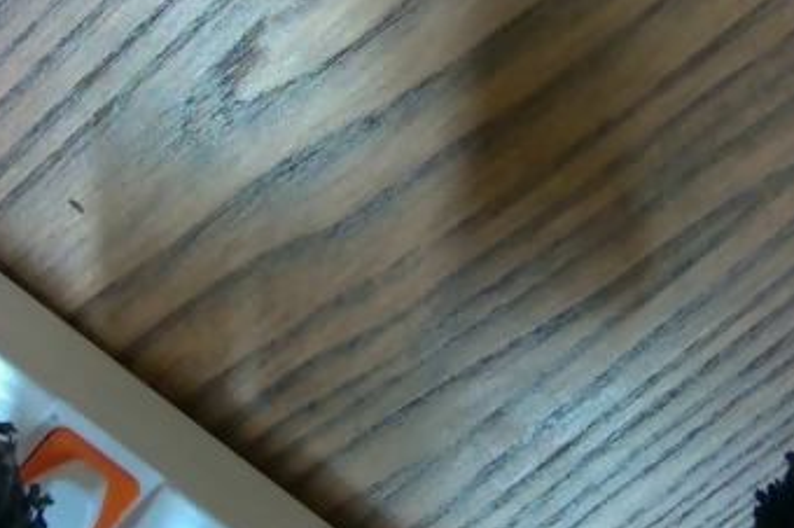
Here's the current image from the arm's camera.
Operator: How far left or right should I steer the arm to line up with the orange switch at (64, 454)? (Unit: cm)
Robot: About 5 centimeters left.
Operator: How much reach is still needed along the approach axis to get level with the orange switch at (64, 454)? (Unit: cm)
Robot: About 1 centimeter along the axis.
